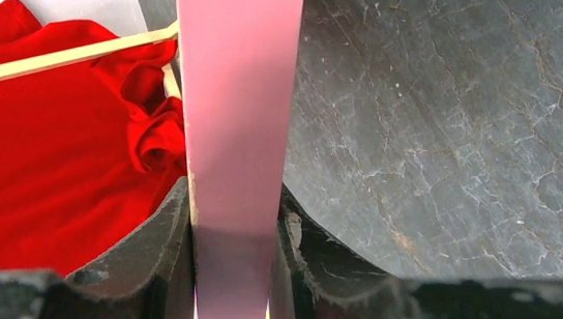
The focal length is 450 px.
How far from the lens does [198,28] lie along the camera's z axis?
0.074m

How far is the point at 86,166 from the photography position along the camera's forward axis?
49.9cm

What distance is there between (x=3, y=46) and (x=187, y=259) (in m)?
0.551

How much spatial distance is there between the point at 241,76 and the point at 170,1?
0.541m

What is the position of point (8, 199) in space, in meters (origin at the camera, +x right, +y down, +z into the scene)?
(-0.278, 0.041, 0.433)

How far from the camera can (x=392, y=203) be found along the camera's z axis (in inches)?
15.18

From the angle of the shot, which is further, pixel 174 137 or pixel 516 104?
pixel 174 137

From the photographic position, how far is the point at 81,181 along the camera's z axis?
0.485 meters

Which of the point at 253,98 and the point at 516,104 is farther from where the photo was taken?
the point at 516,104

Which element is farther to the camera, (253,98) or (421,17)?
(421,17)

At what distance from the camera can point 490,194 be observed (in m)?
0.314

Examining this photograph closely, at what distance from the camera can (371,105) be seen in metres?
0.367

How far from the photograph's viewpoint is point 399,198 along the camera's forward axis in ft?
1.241

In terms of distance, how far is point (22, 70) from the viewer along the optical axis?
1.435 feet

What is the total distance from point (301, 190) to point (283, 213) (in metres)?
0.374

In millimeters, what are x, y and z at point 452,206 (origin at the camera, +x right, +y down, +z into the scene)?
(123, 34, 340)

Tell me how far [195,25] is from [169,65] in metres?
0.489

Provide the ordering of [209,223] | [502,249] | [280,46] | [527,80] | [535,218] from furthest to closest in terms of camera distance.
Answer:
1. [502,249]
2. [535,218]
3. [527,80]
4. [209,223]
5. [280,46]

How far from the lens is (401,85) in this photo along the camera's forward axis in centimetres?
33.7

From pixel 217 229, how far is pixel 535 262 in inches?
10.84

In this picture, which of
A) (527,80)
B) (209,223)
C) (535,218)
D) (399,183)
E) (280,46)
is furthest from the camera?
(399,183)

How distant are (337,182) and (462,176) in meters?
0.130

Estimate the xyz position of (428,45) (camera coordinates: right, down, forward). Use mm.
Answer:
(99, -78, 308)
